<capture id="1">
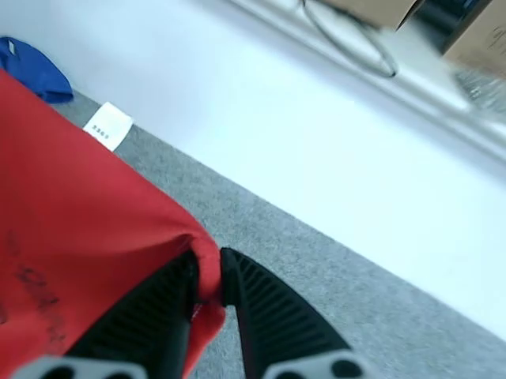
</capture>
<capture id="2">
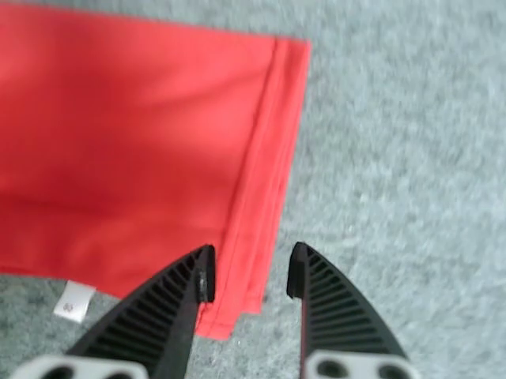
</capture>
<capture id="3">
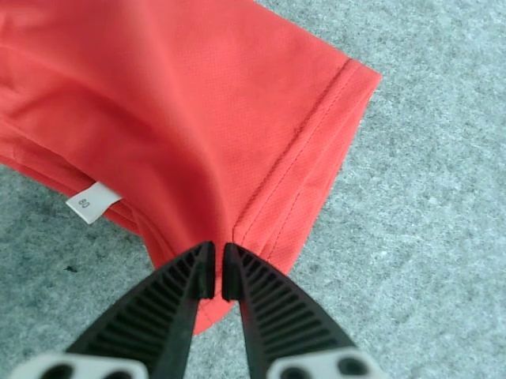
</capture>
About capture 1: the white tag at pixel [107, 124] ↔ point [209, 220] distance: 211 mm
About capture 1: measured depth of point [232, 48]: 411 mm
